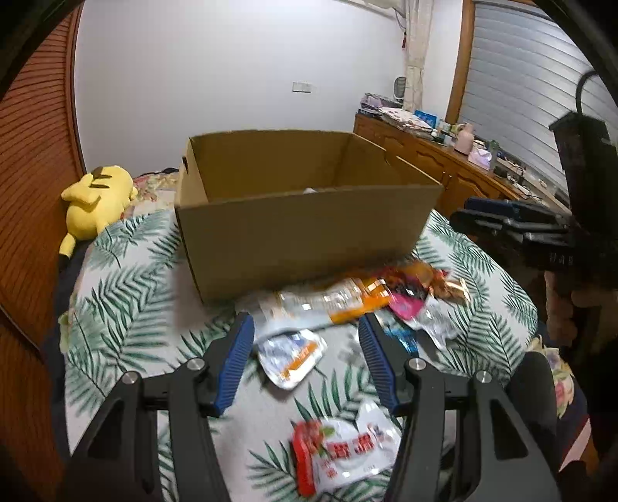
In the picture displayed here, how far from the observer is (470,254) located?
37.9 centimetres

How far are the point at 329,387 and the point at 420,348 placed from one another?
0.113 meters

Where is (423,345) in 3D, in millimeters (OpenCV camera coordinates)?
(129, 100, 229)

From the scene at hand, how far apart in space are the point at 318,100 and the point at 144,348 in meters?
2.208

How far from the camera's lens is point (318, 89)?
5.620 ft

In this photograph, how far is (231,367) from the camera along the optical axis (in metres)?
0.079

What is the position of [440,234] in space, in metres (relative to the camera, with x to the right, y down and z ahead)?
(0.258, -0.042, 0.410)

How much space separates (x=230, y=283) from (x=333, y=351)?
0.404 feet

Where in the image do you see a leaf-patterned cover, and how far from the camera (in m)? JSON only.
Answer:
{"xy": [124, 309], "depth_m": 0.210}

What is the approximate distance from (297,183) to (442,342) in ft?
1.204

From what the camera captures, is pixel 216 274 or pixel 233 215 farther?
pixel 216 274

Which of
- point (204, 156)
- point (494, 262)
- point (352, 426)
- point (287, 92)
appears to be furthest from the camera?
point (287, 92)

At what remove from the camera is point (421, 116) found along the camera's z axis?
1.618 metres

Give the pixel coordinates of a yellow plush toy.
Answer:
[97,197]

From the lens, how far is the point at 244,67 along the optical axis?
136.5cm

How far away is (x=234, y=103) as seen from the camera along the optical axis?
154.8 cm

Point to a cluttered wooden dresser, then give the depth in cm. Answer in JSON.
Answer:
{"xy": [444, 155], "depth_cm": 128.3}

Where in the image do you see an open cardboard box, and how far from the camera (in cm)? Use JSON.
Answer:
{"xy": [301, 232], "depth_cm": 22.1}

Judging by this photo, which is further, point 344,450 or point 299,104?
point 299,104

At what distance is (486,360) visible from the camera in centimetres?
21.2

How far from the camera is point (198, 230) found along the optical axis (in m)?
0.174
